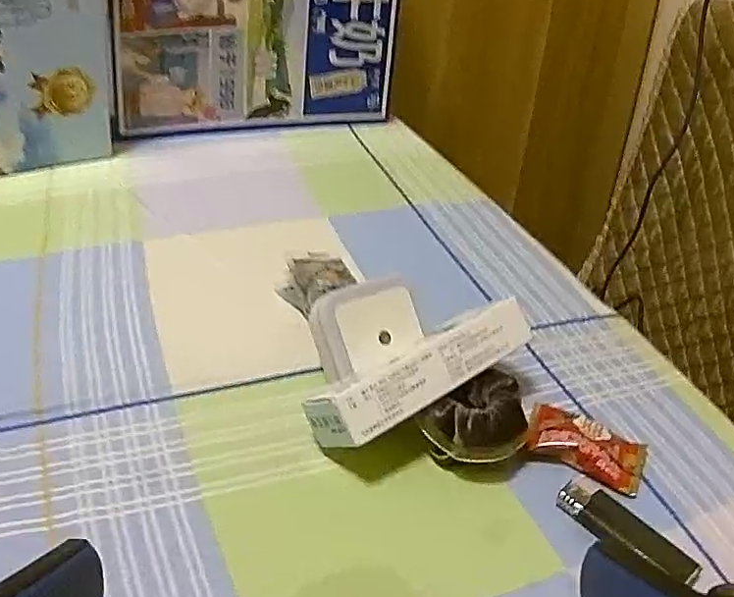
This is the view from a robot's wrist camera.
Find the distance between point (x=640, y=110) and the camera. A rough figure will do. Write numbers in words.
One hundred three centimetres
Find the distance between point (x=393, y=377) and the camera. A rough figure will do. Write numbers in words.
Thirty-five centimetres
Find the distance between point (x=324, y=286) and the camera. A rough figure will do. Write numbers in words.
Forty-six centimetres
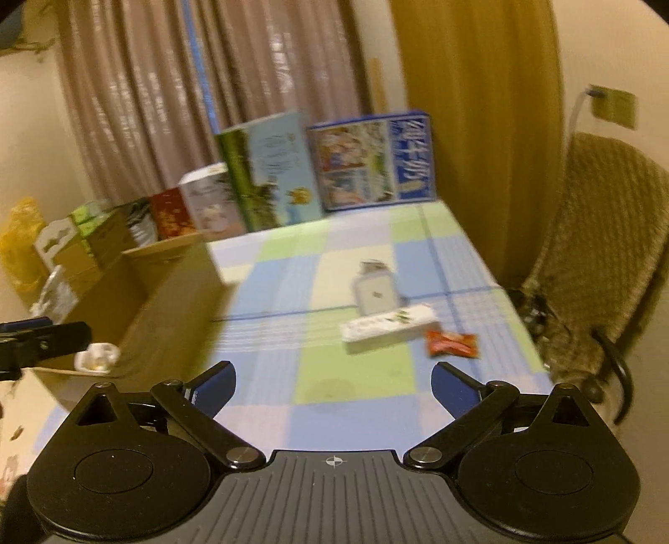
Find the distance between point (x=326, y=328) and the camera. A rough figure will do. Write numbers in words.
Forty-six centimetres
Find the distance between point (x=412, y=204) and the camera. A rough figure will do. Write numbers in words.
Seventy-five centimetres
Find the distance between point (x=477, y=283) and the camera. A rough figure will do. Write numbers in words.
Forty-seven centimetres
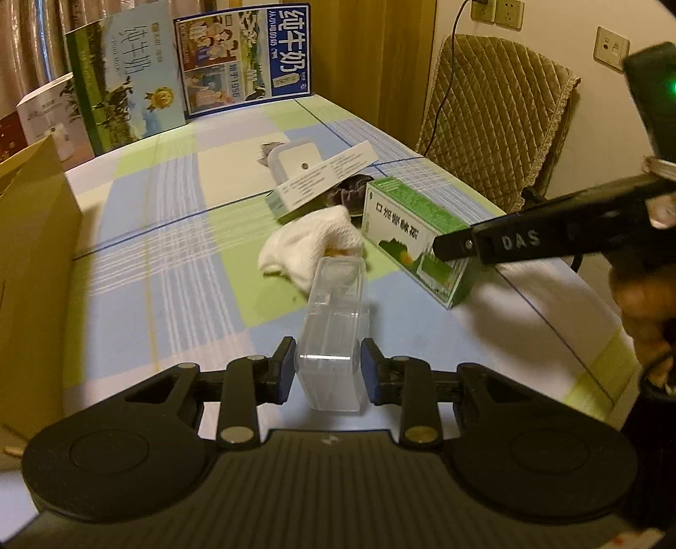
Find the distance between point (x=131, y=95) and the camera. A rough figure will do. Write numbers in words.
Forty-four centimetres
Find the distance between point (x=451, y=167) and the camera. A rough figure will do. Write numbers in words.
Eighty-six centimetres
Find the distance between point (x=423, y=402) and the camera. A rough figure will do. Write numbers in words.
Seven centimetres
